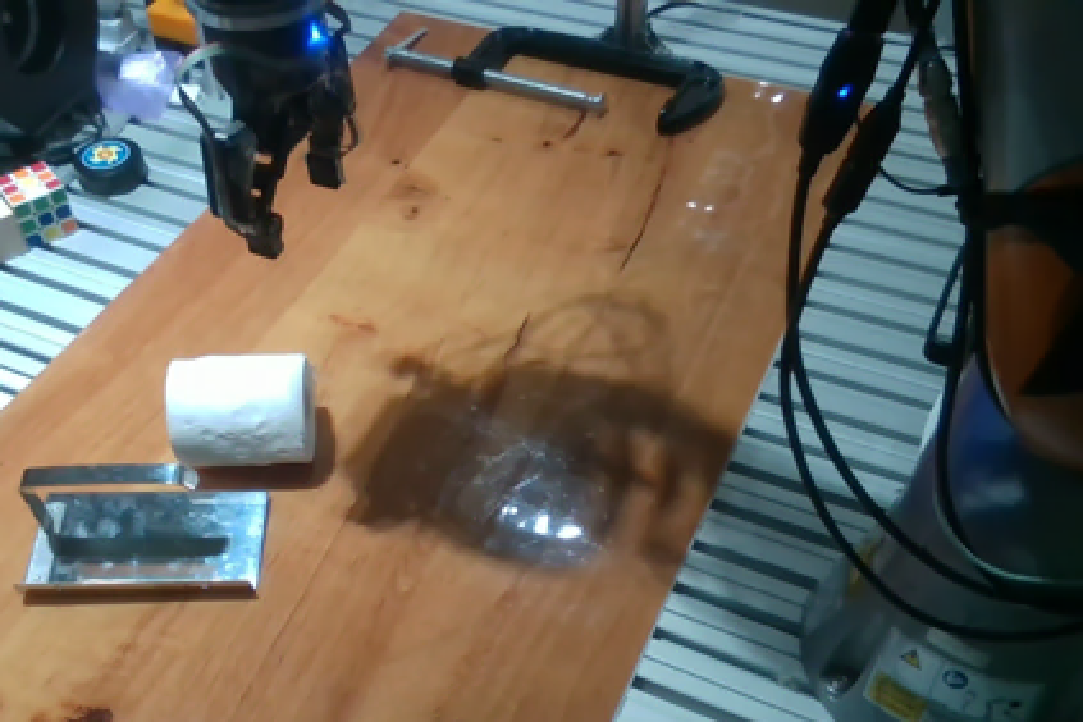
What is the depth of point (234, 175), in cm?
73.1
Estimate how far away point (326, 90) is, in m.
0.832
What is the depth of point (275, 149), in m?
0.757
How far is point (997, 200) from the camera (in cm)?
49.4
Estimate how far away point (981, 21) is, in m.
0.480
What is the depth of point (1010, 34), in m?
0.466
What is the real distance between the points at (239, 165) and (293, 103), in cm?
6.6
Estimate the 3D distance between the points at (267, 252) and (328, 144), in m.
0.097
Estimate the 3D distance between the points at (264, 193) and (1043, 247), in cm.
46.9
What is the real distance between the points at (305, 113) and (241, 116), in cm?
5.6
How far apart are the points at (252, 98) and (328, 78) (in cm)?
10.3
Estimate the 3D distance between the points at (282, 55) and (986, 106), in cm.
40.1
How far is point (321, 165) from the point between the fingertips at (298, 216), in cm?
4.5
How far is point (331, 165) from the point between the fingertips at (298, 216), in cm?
4.6
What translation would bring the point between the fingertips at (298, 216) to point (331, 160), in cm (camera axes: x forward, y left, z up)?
0.7, -2.3, 4.2
